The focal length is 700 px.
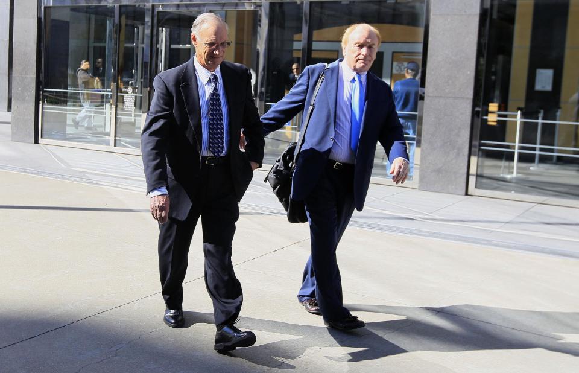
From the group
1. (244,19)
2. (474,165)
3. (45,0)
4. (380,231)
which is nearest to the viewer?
(380,231)

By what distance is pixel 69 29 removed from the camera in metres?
13.6

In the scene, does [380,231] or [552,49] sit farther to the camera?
[552,49]

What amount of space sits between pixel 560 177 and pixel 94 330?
802 centimetres

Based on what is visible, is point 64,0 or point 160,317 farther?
point 64,0

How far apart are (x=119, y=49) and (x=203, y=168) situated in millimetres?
9851

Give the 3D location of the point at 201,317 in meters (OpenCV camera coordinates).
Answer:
(-0.54, 0.81, 4.33)

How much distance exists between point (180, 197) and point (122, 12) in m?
10.1

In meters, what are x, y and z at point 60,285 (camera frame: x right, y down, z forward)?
(-1.57, 0.68, 4.80)

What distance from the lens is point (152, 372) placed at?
3475mm

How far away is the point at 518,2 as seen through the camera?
10031mm

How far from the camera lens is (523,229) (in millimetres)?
7488

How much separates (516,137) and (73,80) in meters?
8.27

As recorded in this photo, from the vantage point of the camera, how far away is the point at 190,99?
380cm

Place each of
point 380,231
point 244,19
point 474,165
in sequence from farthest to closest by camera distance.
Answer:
point 244,19, point 474,165, point 380,231

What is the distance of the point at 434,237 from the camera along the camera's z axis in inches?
270

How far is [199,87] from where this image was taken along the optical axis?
385cm

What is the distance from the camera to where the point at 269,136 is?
1187cm

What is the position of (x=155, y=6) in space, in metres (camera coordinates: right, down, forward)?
(-2.40, -3.22, 12.55)

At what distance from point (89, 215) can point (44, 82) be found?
24.8 feet

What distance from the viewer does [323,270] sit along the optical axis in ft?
13.5

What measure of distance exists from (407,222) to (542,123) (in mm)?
4290

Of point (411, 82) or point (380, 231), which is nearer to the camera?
point (380, 231)
